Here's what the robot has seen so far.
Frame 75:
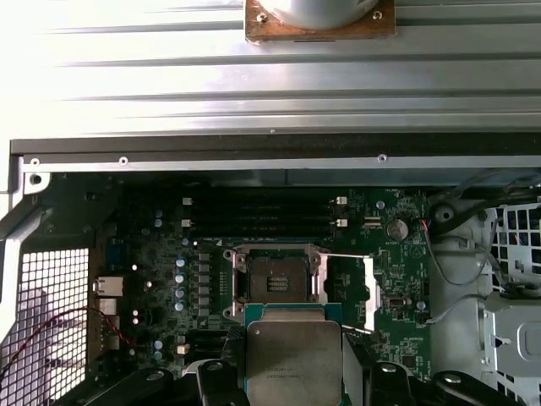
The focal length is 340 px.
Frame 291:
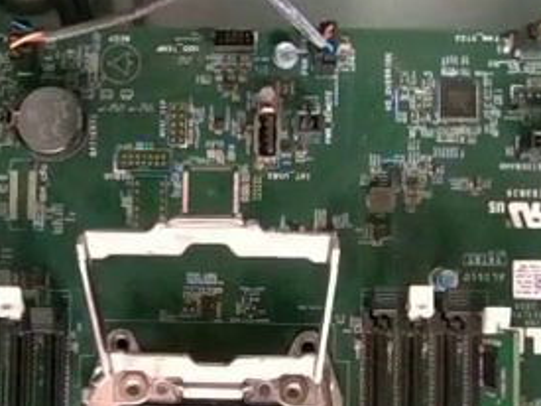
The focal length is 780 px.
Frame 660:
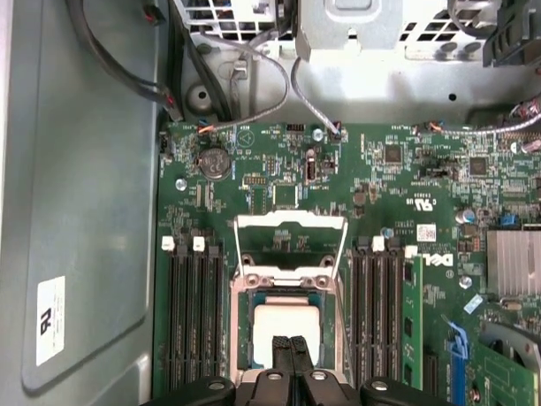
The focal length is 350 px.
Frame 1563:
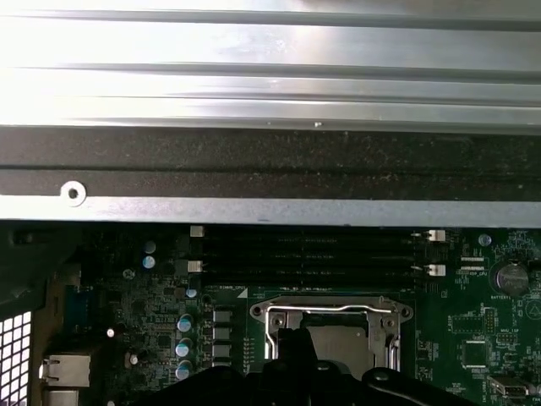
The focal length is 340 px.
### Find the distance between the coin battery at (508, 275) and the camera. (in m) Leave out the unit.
0.208

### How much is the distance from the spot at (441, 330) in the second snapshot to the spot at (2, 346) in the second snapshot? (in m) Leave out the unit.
0.128

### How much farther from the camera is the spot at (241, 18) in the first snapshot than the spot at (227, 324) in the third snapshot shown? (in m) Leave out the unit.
0.126

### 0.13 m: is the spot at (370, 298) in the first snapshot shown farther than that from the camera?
yes

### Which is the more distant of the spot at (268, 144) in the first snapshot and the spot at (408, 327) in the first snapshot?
spot at (408, 327) in the first snapshot

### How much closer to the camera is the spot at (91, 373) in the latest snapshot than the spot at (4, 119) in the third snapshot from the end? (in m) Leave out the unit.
0.045

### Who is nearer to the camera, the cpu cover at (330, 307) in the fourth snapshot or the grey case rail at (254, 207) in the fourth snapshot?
grey case rail

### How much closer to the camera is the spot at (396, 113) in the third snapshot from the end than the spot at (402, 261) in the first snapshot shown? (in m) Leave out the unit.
0.076

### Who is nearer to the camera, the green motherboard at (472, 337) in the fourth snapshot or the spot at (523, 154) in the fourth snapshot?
spot at (523, 154) in the fourth snapshot

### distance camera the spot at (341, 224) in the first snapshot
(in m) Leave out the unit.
0.304

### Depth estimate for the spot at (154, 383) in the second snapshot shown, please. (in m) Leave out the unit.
0.223

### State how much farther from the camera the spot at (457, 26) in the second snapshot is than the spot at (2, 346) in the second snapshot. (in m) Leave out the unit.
0.037

